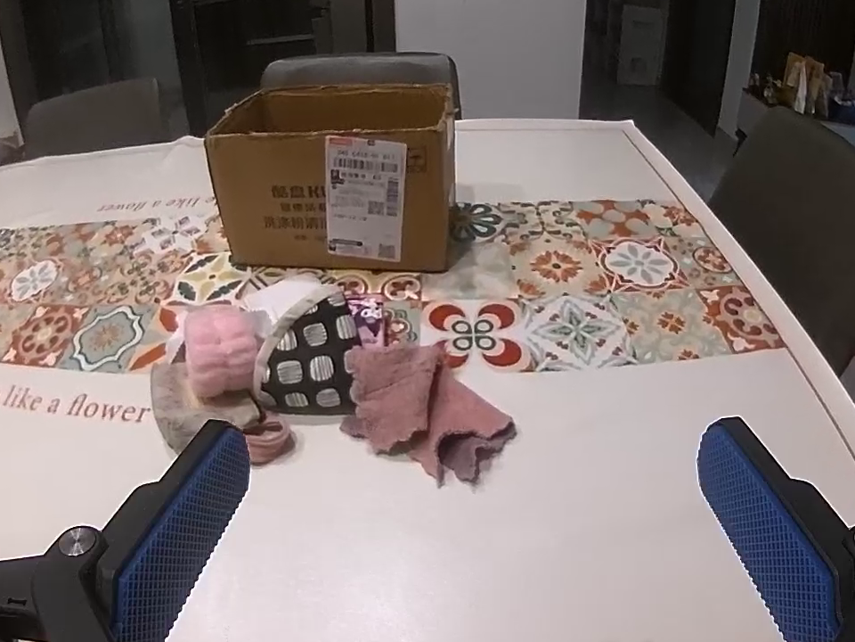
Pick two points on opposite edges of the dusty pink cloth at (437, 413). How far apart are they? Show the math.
True span ≈ 11.7 cm
Edge pixels: (349, 369), (502, 445)
Apparent span = √((502 - 349)² + (445 - 369)²) = 171 px
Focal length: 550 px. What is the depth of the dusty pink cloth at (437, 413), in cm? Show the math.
Depth = focal length · true span / apparent span = 550 · 11.7 / 171 = 37.6 cm
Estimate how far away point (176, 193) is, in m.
0.701
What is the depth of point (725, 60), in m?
2.651
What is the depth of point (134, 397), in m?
0.388
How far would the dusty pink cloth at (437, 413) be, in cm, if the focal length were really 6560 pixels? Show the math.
Depth = focal length · true span / apparent span = 6560 · 11.7 / 171 = 448.8 cm
